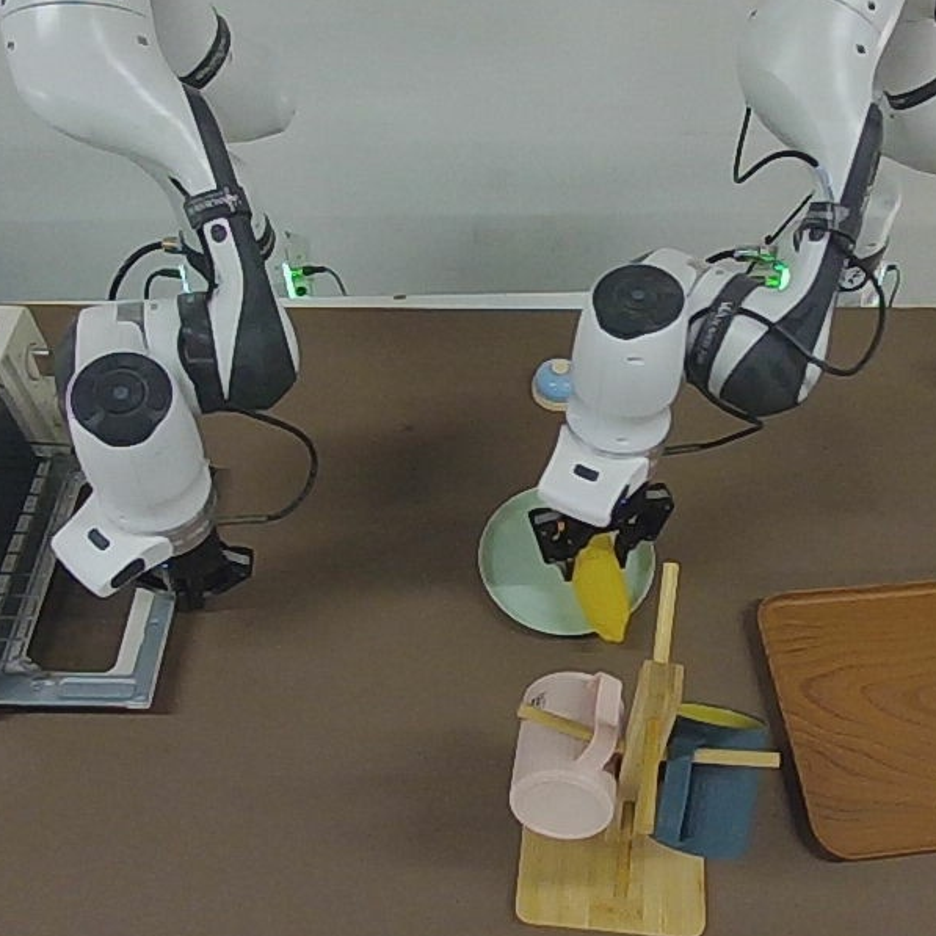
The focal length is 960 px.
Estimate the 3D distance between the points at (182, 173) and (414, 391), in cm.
44.8
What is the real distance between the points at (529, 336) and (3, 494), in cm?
62.4
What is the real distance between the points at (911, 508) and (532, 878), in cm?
57.9
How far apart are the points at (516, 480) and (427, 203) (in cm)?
95.8
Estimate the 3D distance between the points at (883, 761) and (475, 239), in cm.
136.2
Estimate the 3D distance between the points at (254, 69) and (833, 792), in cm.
96.9
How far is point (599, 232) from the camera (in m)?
1.940
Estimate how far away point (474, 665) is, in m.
0.952
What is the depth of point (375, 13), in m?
1.553
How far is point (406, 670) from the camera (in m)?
0.949
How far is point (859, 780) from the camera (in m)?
0.884
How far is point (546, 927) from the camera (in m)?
0.810
